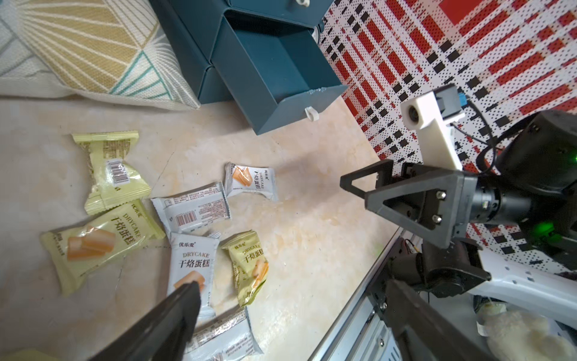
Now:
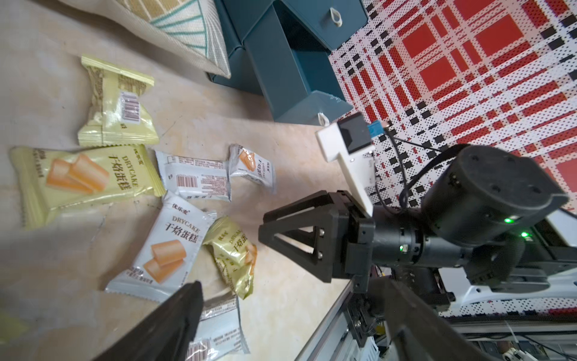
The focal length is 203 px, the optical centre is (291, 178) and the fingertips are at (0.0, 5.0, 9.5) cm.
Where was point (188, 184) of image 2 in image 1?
[188, 220]
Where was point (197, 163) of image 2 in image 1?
[191, 197]
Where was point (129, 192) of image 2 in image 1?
[134, 244]
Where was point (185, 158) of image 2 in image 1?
[180, 196]
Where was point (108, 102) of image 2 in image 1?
[99, 173]
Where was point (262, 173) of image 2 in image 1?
[261, 183]
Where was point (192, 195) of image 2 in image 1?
[194, 228]
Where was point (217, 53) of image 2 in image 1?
[180, 92]
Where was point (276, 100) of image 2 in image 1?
[252, 113]
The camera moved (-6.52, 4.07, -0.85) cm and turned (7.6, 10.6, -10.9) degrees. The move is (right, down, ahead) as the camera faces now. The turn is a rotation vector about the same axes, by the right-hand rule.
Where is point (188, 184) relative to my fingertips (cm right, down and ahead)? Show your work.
Same point in image 1: (188, 220)
Lens distortion: small
Without the rotation = (188, 220) rotated by (-7.6, -10.6, 10.9) degrees = (120, 229)
Shift in x = 120 - 188 = -68 px
Pixels from centre = 120 - 291 = -171 px
Depth = (focal length * move right - pixels from centre * move ahead) / shift = (203 * (-6.52) - (-171) * (-0.85)) / (-68) = (-1323.56 - 145.35) / (-68) = -1468.91 / (-68) = 21.6 cm
Right of the camera = (x - centre x) * depth / focal length = (188 - 291) * 21.6 / 203 = -11.0 cm
Down from the camera = (y - centre y) * depth / focal length = (184 - 178) * 21.6 / 203 = 0.6 cm
From the fingertips = (right, down, depth) - fingertips = (-11.0, 0.6, 21.6) - (0.0, 5.0, 9.5) = (-11.0, -4.4, 12.1) cm
Between the fingers? no
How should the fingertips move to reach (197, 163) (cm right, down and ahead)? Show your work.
Same point in image 1: (191, 197)
Lens distortion: small
Without the rotation = (191, 197) rotated by (-7.6, -10.6, 10.9) degrees = (132, 203)
Shift in x = 132 - 197 = -65 px
Pixels from centre = 132 - 291 = -159 px
Depth = (focal length * move right - pixels from centre * move ahead) / shift = (203 * (-6.52) - (-159) * (-0.85)) / (-65) = (-1323.56 - 135.15) / (-65) = -1458.71 / (-65) = 22.4 cm
Right of the camera ~ -10.4 cm
Down from the camera ~ -1.5 cm
From the fingertips = (right, down, depth) - fingertips = (-10.4, -1.5, 22.4) - (0.0, 5.0, 9.5) = (-10.4, -6.5, 12.9) cm
Between the fingers? no
